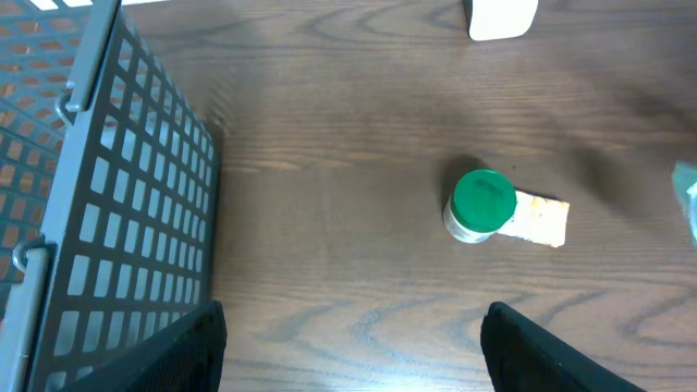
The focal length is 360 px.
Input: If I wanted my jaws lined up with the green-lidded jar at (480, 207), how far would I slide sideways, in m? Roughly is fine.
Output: right by 0.13
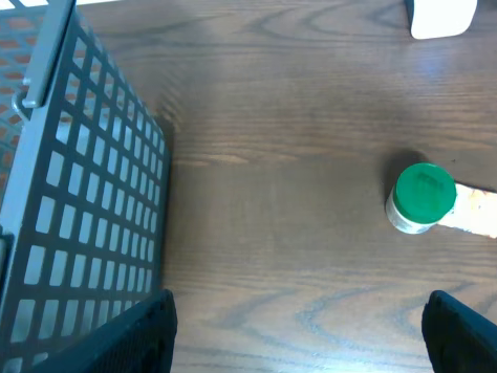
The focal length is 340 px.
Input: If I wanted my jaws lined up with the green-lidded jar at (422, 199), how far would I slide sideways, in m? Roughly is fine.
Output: right by 0.13
